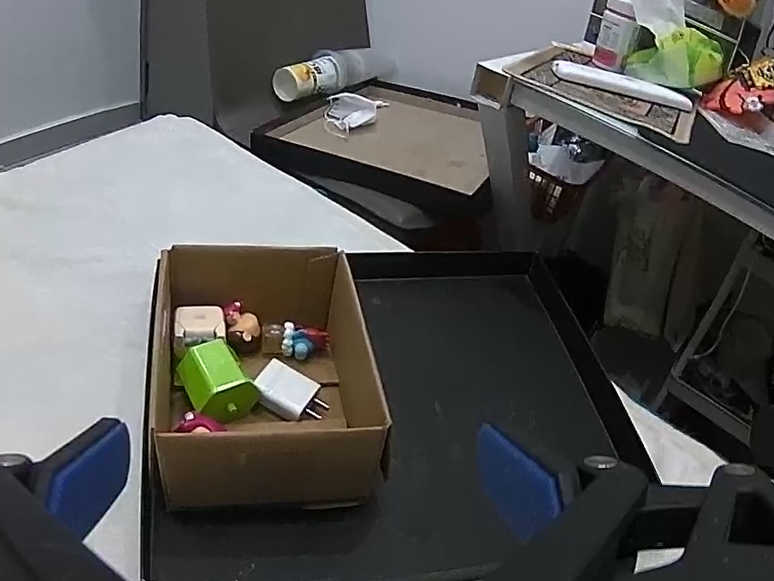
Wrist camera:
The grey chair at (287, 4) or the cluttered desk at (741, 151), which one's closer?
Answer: That would be the cluttered desk.
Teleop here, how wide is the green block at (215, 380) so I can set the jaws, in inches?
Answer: Probably around 1.9in.
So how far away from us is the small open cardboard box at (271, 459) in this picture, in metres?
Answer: 0.400m from the camera.
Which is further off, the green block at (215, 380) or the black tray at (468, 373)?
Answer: The black tray sits farther back.
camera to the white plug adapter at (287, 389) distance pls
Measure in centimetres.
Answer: Somewhere near 51.3cm.
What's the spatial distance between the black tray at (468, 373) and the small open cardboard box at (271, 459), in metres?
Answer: Just about 0.261m.
